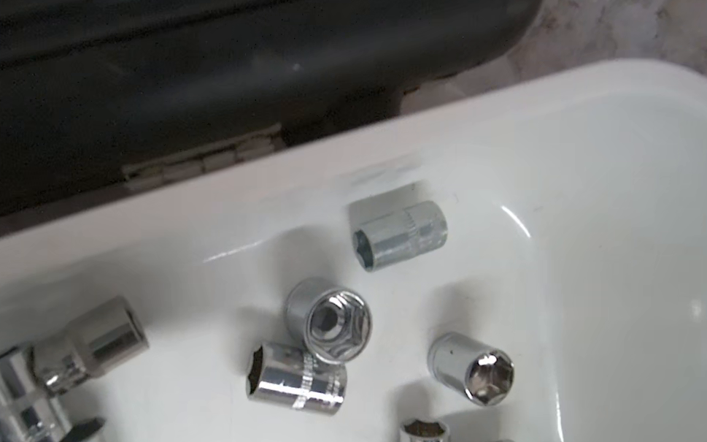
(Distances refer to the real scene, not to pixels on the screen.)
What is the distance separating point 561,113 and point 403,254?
0.057 metres

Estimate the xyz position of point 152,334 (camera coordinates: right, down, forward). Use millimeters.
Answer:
(-56, 29, 126)

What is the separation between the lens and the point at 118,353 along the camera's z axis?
11.5 cm

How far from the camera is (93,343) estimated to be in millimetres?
111

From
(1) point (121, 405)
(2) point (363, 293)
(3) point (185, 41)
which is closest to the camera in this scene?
(3) point (185, 41)

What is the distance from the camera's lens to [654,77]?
4.12 inches

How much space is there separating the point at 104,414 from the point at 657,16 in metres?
0.209

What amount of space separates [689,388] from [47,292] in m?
0.164

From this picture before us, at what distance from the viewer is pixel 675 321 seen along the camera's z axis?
13.3 centimetres

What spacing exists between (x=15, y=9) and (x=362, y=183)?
0.299ft

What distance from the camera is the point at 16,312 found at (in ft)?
0.363

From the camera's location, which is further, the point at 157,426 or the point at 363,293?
the point at 363,293

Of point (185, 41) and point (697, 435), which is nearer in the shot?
point (185, 41)

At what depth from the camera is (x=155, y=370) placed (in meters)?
0.127

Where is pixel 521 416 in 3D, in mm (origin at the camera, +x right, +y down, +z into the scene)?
(57, 64, 175)

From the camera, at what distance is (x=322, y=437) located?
0.147 meters

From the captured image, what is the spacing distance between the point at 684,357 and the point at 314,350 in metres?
0.091

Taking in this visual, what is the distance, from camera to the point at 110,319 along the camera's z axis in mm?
114

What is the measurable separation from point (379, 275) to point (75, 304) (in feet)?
0.284

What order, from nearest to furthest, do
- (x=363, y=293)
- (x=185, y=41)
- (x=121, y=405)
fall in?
(x=185, y=41) < (x=121, y=405) < (x=363, y=293)

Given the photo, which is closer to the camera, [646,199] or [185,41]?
[185,41]

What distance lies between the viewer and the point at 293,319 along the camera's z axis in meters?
0.134

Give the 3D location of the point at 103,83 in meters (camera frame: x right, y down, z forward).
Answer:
(-0.037, -0.019, 0.071)
